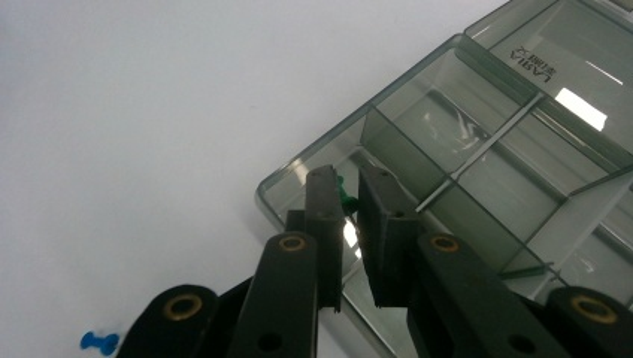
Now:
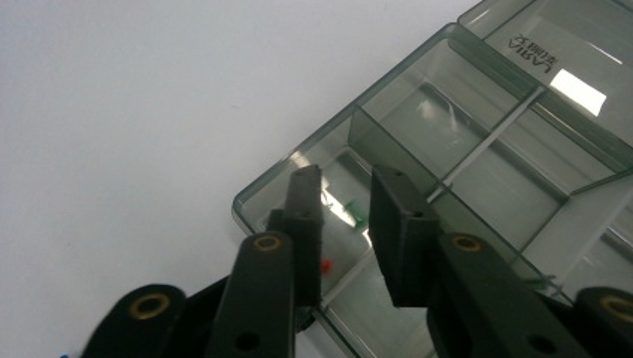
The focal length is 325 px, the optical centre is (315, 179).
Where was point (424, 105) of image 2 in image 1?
[432, 109]
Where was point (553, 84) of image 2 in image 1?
[552, 92]
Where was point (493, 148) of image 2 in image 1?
[495, 150]
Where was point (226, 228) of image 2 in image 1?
[245, 219]
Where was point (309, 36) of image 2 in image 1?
[325, 44]
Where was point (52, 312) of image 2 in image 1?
[82, 292]
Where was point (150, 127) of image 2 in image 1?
[174, 124]
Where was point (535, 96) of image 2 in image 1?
[534, 101]
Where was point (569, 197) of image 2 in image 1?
[567, 198]
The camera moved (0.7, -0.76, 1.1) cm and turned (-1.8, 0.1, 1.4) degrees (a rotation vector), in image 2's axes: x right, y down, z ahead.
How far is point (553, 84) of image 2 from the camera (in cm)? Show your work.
Same point in image 1: (552, 92)
Lens distortion: small
With the camera's turn undone = (552, 92) rotated by (1.8, -0.1, -1.4) degrees = (551, 75)
Parallax in y = 75 − 84 = -9 px, too small to triangulate
Depth ≈ 17.7 cm
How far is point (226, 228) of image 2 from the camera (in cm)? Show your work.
Same point in image 1: (245, 219)
Lens distortion: small
With the camera's turn undone = (245, 219) rotated by (1.8, -0.1, -1.4) degrees = (246, 210)
Parallax in x = 246 − 226 = 20 px
Pixels from centre = 246 − 315 = -69 px
Depth = (focal length × move right − pixels from centre × move ahead) / parallax = (325 × 0.7 − (-69) × 1.1) / 20 = (227.5 − (-75.9)) / 20 = 303.4 / 20 = 15.2 cm
